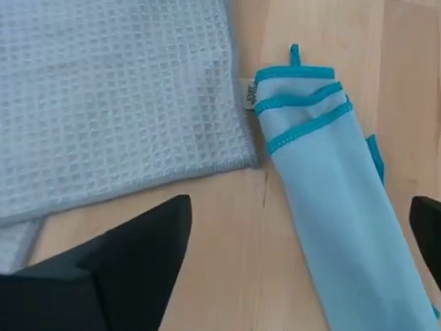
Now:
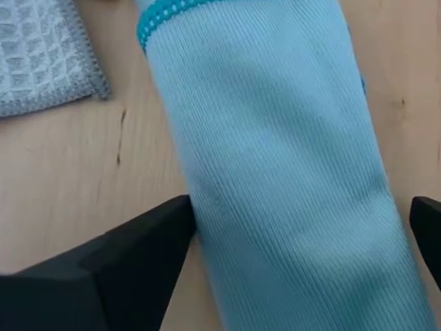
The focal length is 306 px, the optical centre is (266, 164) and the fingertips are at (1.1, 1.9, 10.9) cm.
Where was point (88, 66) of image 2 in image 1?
[252, 151]
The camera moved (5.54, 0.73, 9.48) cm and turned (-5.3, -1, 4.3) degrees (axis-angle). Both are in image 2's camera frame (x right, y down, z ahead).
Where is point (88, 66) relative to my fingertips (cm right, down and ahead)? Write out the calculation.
In image 1: (252, 151)
Lens distortion: small
Without the rotation = (252, 151) rotated by (5.3, 1, -4.3) degrees = (255, 123)
Shift in x = 255 - 88 = 167 px
Pixels from centre = 255 - 266 = -11 px
Depth = (focal length · move right - pixels from centre · move ahead) / shift = (306 · 5.54 - (-11) · 9.48) / 167 = (1695.24 - (-104.28)) / 167 = 1799.52 / 167 = 10.8 cm
Right of the camera = (x - centre x) · depth / focal length = (88 - 266) · 10.8 / 306 = -6.3 cm
Down from the camera = (y - centre y) · depth / focal length = (66 - 164) · 10.8 / 306 = -3.5 cm
Offset = (right, down, depth) - fingertips = (-6.3, -3.5, 10.8) - (1.1, 1.9, 10.9) = (-7.4, -5.4, -0.1) cm
If I closed now, would that point be between the fingertips? no
